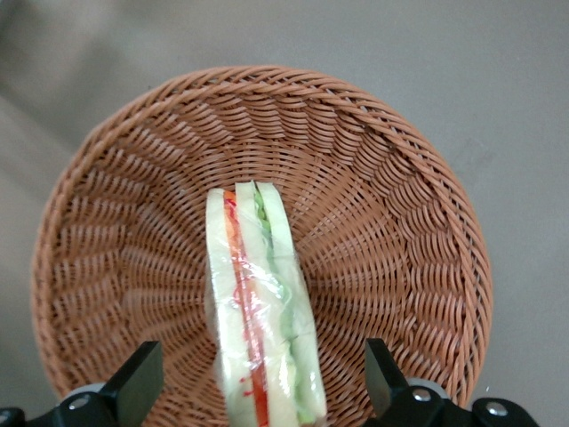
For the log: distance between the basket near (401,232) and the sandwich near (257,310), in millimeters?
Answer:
130
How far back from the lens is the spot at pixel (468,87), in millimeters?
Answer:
257
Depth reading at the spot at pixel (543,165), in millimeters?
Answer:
257
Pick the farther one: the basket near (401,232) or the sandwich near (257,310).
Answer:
basket
